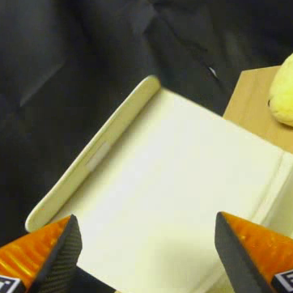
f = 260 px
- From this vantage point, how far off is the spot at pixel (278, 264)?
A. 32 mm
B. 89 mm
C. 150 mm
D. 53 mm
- B.
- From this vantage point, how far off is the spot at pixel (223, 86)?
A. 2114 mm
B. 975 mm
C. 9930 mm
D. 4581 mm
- B.
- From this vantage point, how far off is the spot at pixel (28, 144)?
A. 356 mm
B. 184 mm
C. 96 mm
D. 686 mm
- D.
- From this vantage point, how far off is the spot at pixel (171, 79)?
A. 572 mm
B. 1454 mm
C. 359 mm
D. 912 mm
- D.
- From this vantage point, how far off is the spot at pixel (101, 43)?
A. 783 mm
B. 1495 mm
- A.
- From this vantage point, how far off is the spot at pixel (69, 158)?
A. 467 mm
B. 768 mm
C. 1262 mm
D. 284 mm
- B.
